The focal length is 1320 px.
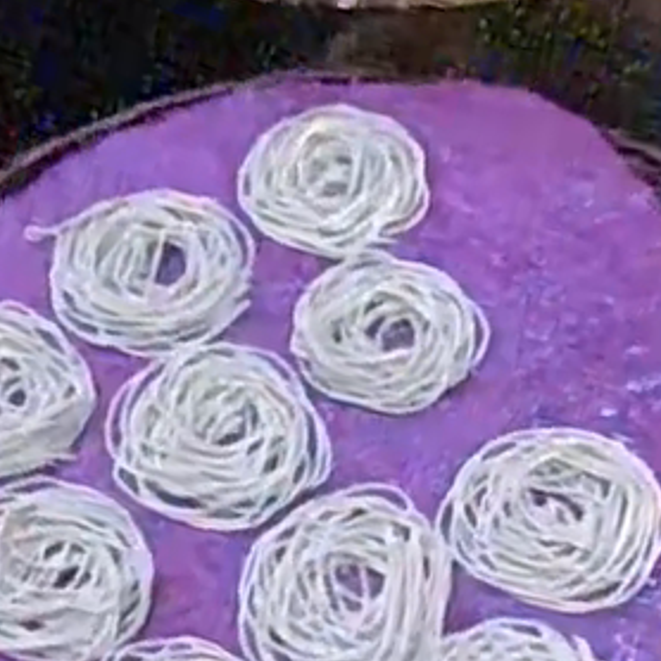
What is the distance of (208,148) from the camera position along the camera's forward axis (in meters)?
0.579

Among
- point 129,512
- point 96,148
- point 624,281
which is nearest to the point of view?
point 129,512

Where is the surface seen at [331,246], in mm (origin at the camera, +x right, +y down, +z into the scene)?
(0, -33, 537)

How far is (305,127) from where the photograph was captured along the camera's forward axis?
57.4cm

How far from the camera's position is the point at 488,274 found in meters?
0.527

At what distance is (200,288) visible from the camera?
0.527 meters

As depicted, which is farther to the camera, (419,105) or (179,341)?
(419,105)

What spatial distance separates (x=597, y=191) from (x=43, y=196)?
229 millimetres

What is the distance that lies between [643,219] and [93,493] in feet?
0.799

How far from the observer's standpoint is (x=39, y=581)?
0.453 m

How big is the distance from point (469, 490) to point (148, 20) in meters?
0.271

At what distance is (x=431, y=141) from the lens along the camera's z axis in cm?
56.7

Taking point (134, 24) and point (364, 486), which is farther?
point (134, 24)

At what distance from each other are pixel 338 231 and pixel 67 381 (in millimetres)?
125

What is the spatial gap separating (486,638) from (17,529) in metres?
0.170

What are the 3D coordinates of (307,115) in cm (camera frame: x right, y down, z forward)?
(-1.0, -9.1, 57.8)

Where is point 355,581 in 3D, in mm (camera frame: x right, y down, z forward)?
(9, 87, 451)

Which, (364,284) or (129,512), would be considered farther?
(364,284)

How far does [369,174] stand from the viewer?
1.826 feet

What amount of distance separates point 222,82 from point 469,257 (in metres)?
0.150

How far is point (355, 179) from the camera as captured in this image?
555 millimetres

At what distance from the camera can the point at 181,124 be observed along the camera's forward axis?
1.931ft

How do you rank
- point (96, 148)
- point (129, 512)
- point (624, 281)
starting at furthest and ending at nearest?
point (96, 148), point (624, 281), point (129, 512)
